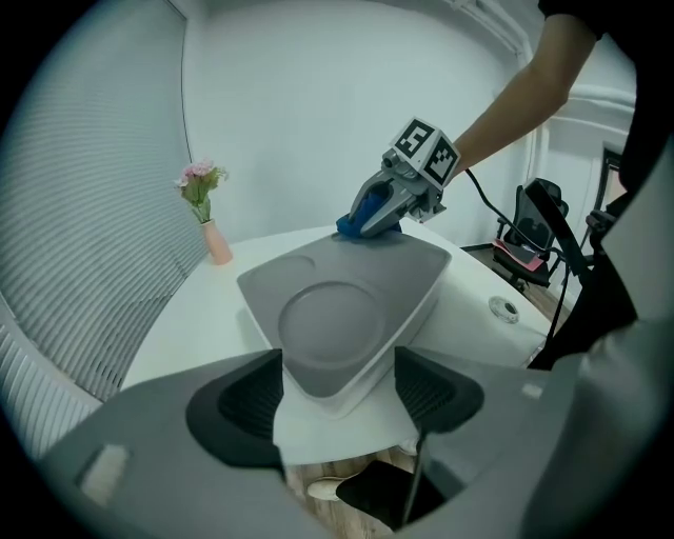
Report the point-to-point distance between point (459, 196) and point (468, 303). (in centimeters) 170.7
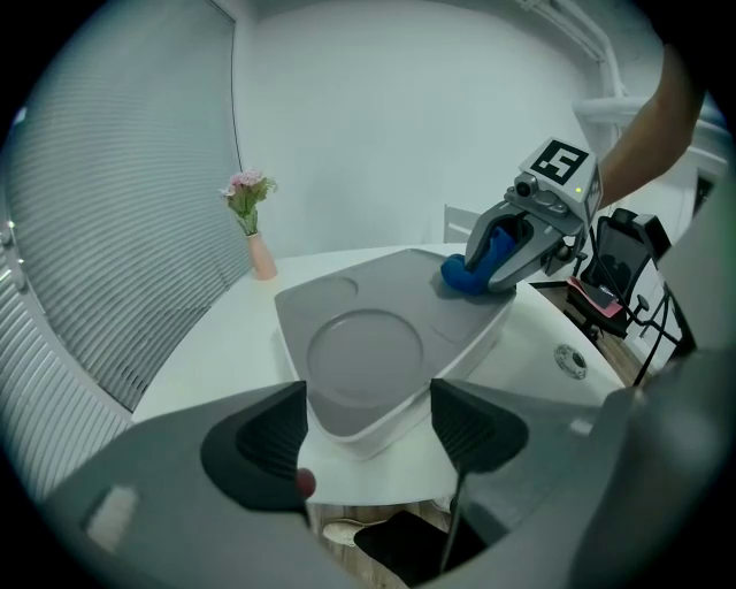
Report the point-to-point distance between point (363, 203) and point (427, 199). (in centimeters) 41.9
